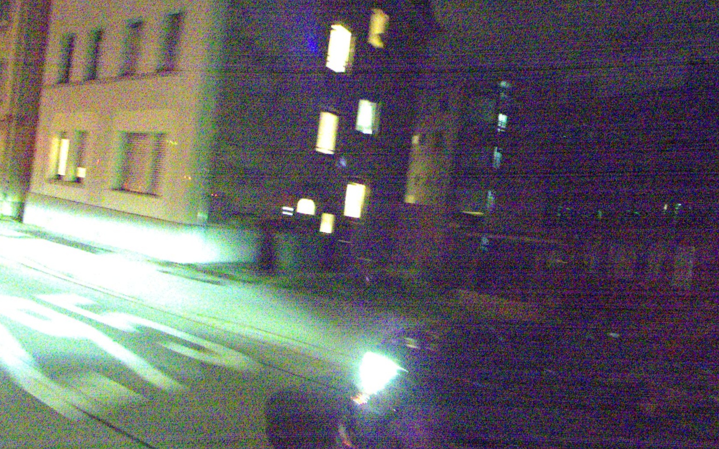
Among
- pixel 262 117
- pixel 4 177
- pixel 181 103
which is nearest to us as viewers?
pixel 181 103

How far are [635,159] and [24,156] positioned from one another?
52093 millimetres

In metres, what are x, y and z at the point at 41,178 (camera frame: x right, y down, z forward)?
(-10.97, -1.54, 15.74)

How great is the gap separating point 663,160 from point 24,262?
173 ft

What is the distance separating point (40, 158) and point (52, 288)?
1110 cm

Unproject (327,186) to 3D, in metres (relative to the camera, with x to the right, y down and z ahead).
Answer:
(-1.09, -1.25, 15.70)

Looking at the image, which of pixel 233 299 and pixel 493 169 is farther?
pixel 493 169

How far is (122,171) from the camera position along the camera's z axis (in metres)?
13.4

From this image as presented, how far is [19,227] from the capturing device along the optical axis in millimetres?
15019

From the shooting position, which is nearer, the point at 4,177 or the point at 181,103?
the point at 181,103

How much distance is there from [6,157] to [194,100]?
1190cm

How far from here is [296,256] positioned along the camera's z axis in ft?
34.6

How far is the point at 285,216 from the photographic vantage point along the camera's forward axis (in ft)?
46.6

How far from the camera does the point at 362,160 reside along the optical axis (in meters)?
17.2

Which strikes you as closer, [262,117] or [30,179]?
[262,117]

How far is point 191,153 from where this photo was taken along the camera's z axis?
1126 centimetres

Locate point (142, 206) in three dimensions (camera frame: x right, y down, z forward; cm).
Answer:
(-584, -47, 1232)

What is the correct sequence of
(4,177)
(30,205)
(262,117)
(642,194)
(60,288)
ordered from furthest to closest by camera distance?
(642,194), (4,177), (30,205), (262,117), (60,288)

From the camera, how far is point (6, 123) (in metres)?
18.0

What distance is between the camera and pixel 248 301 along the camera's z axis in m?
7.85

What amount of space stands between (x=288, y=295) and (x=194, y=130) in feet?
16.6

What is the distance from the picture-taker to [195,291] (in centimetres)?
819

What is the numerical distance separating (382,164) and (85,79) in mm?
10581
